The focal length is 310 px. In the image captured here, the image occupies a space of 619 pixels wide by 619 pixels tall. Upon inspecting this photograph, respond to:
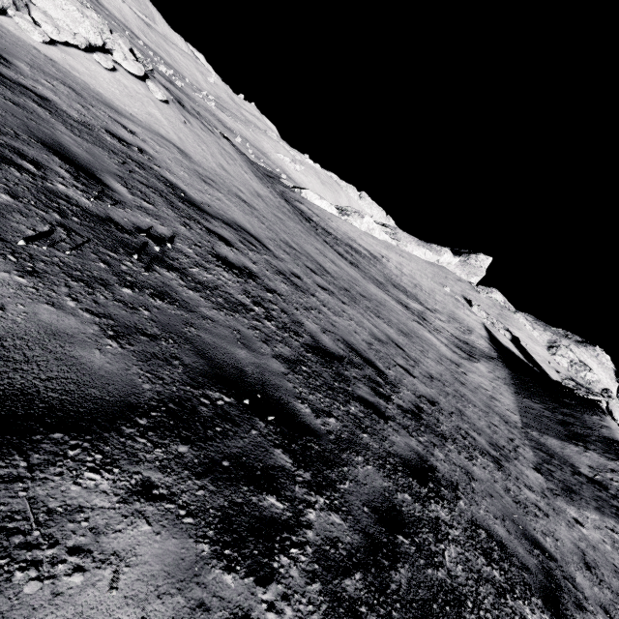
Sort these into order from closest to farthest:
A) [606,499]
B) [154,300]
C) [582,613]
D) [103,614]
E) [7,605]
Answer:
[7,605]
[103,614]
[154,300]
[582,613]
[606,499]

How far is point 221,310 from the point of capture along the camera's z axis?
3.73m

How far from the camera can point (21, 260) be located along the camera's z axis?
6.96 ft

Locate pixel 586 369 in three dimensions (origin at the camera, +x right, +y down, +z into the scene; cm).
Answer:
(3383, 738, 3778)

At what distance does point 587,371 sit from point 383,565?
1922 inches

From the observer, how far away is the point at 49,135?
428 cm

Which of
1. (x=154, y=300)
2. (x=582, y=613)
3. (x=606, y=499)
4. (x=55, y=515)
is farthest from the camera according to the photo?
(x=606, y=499)

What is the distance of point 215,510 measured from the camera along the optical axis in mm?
1615

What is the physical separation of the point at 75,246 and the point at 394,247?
3686 centimetres

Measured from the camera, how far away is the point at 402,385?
6.96 metres

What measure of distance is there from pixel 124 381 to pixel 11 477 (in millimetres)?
721

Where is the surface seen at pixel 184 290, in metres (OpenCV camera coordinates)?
(-1.41, -0.21, 3.47)

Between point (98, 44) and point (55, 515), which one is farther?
point (98, 44)

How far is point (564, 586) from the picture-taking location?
4535mm

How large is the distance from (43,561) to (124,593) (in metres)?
0.30

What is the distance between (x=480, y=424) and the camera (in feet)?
31.8

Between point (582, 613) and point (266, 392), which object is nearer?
point (266, 392)

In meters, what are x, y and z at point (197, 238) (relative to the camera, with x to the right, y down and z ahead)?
(-1.84, -1.17, 5.09)

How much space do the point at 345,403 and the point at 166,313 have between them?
2.45m

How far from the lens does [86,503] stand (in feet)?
4.17

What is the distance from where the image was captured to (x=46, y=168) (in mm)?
3512

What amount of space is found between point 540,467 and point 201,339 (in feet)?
41.6

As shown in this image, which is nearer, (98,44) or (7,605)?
(7,605)
